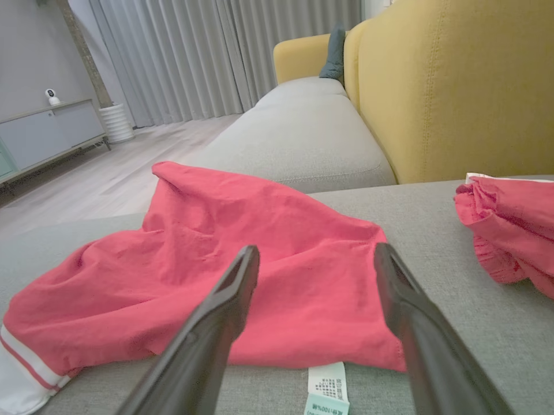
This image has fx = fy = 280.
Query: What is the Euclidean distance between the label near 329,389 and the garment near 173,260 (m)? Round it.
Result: About 0.19 m, straight-line.
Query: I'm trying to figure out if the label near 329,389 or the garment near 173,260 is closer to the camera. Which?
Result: The label is the nearer one.
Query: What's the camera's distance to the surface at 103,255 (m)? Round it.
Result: 0.29 m or so.
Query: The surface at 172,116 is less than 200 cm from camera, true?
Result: No.
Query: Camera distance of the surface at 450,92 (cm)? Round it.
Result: 45 cm from the camera.
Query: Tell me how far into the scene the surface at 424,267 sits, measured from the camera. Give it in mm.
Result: Roughly 243 mm from the viewpoint.
